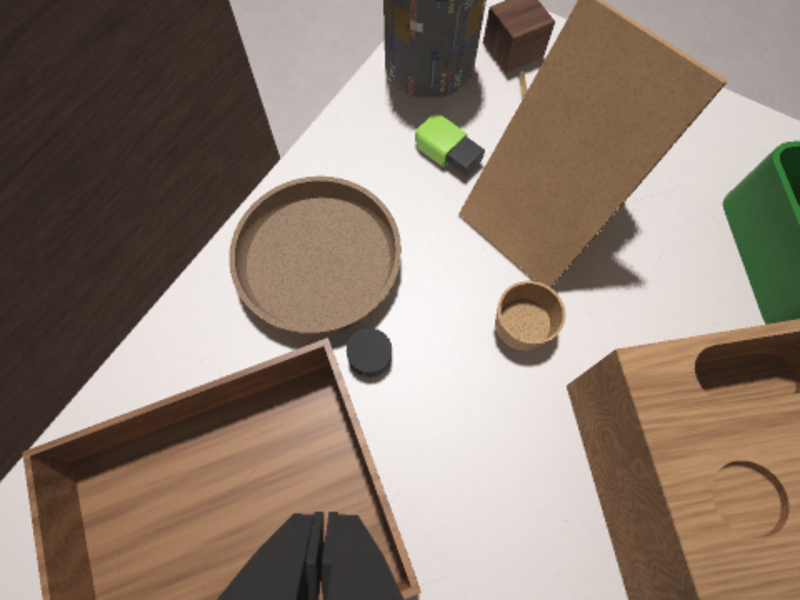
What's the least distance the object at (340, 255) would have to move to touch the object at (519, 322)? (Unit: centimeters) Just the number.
6.2
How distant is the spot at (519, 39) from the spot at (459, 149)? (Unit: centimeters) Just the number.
9.1
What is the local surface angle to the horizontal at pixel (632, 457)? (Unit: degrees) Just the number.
90
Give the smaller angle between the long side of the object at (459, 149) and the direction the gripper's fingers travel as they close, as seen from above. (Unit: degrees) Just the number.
43
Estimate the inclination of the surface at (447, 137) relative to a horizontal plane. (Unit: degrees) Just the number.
1
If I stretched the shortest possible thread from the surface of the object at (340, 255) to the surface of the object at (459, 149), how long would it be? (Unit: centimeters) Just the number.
5.5
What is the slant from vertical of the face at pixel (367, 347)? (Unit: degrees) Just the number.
90
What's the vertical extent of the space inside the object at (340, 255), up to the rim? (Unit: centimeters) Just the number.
1.5
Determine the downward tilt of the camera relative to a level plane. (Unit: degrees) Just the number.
69
